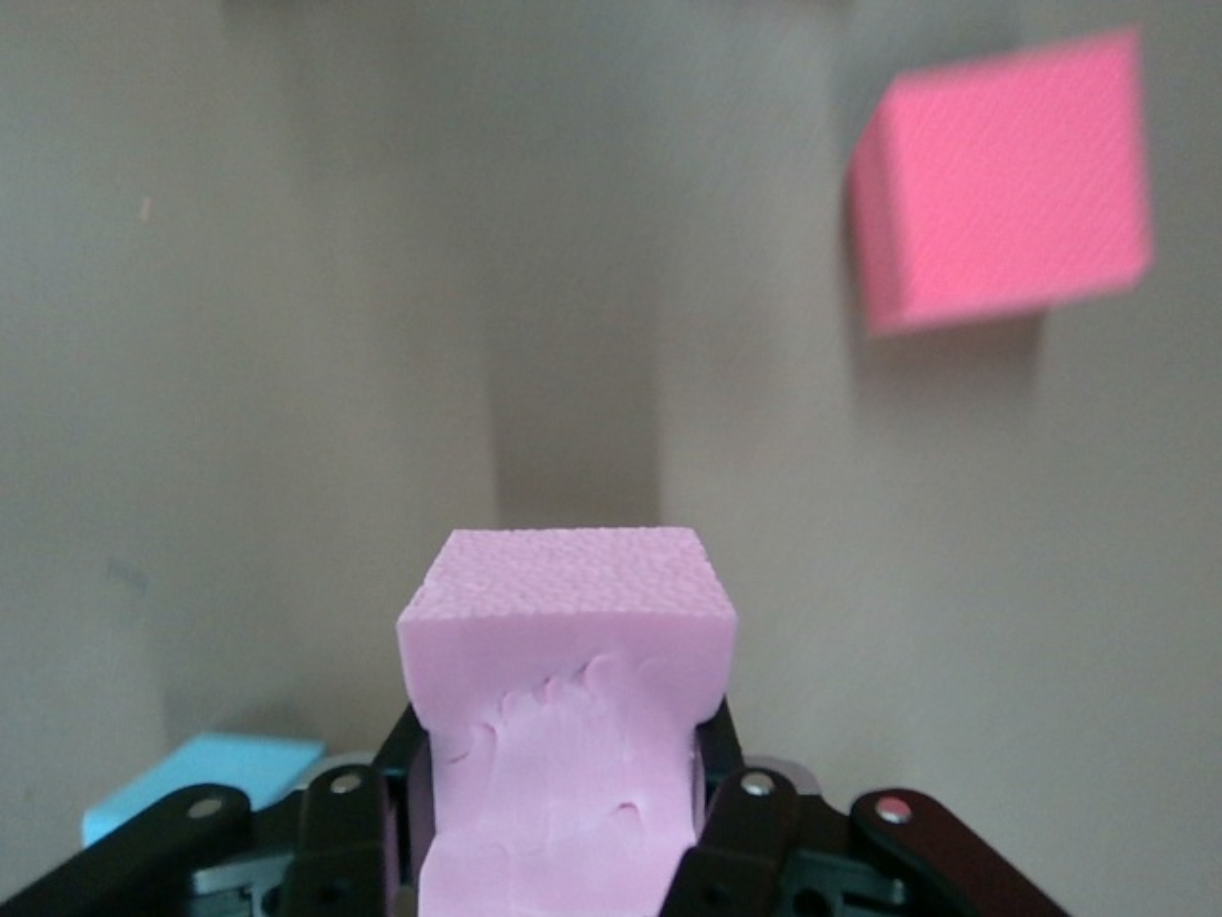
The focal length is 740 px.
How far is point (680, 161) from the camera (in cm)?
26.4
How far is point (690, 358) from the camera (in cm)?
27.1
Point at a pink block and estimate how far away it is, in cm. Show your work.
Location: (999, 167)
Edges: (852, 206), (1143, 160)
Size in pixels = √((1143 - 852)² + (206 - 160)²) = 295 px
Physical size ≈ 8.4 cm
Distance from the camera = focal length × physical size / size in pixels = 740 × 8.4 / 295 = 21.1 cm
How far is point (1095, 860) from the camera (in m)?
0.268
